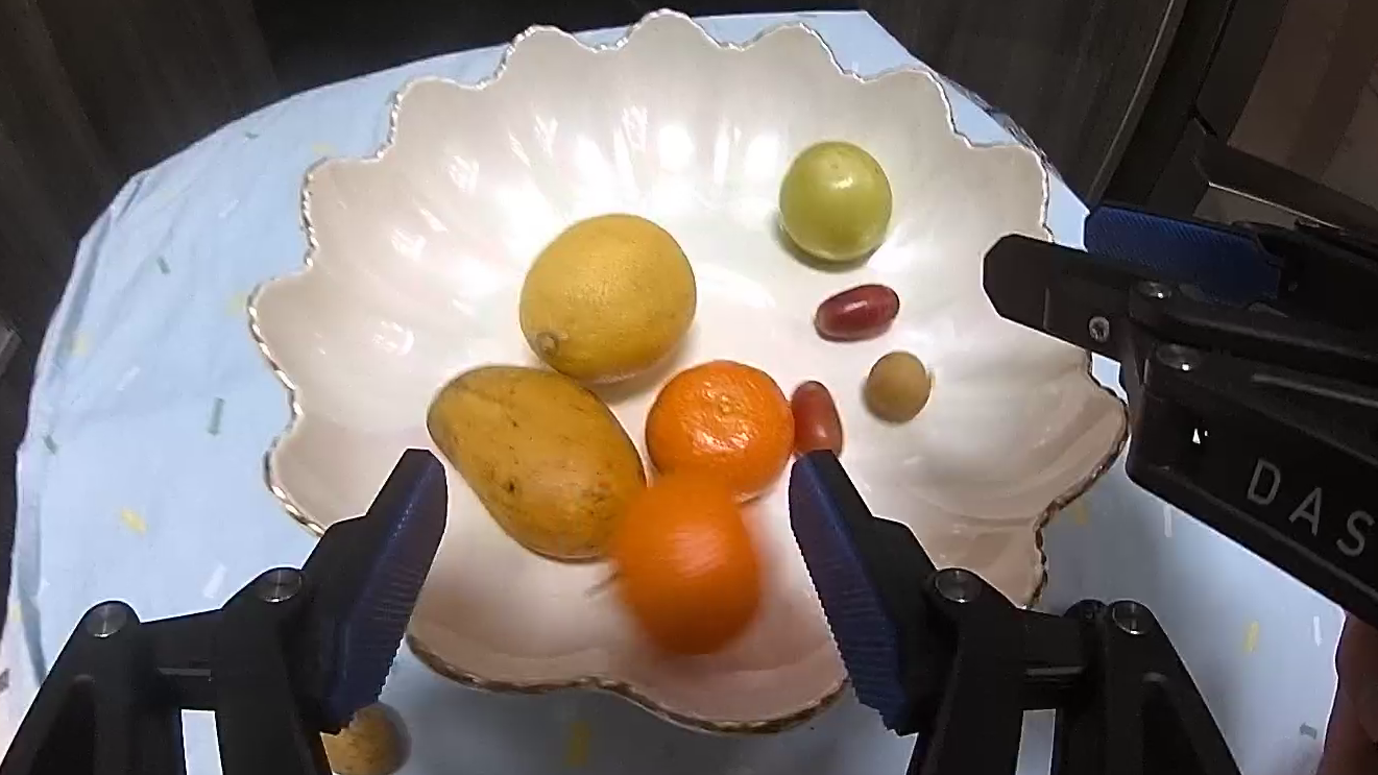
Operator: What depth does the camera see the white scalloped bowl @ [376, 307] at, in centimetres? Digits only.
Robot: 21.6
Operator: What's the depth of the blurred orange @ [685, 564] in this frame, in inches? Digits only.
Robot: 5.6
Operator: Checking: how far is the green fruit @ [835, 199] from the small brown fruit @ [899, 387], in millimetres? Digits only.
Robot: 78
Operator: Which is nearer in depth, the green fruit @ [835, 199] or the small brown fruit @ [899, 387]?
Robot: small brown fruit
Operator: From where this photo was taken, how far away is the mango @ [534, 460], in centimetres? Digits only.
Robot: 16.9
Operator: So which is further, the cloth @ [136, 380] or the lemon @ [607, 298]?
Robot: cloth
